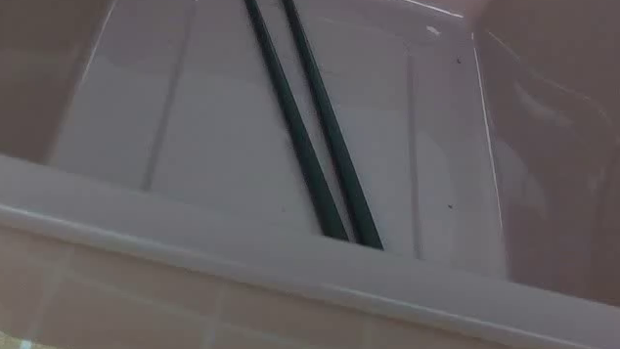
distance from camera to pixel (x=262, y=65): 37.5 cm
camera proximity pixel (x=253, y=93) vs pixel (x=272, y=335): Pixel (x=272, y=335)
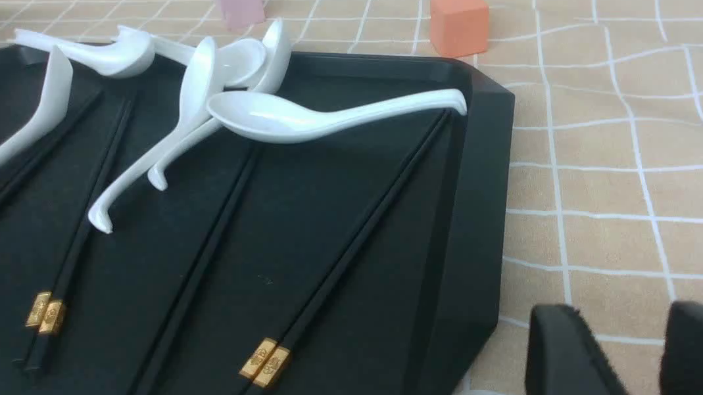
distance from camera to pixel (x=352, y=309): 27.6 cm
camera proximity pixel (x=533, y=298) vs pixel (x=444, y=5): Pixel (x=533, y=298)
